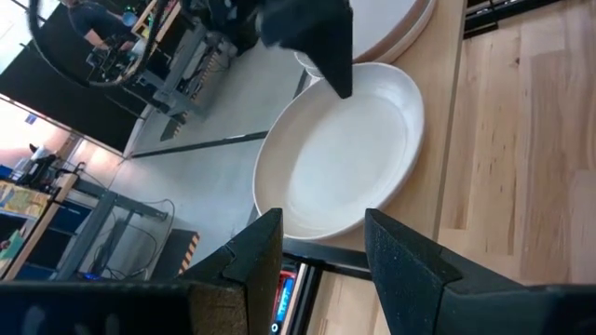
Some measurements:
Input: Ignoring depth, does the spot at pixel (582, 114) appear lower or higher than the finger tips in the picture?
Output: Higher.
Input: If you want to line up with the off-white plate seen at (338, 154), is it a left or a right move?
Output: Right.
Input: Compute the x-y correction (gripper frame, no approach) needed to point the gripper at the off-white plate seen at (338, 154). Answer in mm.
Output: Right by 30mm; down by 39mm.
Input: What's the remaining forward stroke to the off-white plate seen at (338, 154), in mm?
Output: About 211mm.
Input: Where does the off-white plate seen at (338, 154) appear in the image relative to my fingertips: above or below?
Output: Above.
